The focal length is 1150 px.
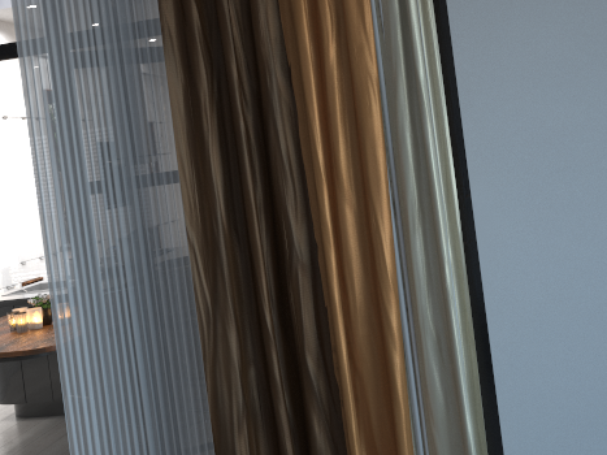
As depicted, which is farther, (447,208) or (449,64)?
(449,64)

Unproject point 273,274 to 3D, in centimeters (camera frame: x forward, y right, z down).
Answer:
(358, -9, 15)

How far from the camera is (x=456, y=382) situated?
3.46m

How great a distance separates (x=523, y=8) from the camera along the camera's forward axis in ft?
11.4

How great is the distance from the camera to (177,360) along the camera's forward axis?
146 inches

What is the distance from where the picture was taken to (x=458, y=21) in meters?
3.52

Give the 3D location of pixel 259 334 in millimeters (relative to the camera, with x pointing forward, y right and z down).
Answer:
(3560, -138, 329)

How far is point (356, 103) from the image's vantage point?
3.47 metres

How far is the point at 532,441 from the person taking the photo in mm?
3581

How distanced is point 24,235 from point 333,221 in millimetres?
8193

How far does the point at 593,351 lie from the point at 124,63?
5.52 feet

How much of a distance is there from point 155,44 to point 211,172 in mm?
468

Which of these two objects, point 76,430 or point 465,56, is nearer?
point 465,56

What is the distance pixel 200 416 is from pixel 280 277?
1.77ft

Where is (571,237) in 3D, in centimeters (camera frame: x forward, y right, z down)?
(352, 79, 3)

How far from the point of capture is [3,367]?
810cm

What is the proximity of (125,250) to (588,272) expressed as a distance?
1418 millimetres

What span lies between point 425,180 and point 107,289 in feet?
3.53

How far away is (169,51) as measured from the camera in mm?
3490

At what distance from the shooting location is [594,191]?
138 inches

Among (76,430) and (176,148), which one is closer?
(176,148)
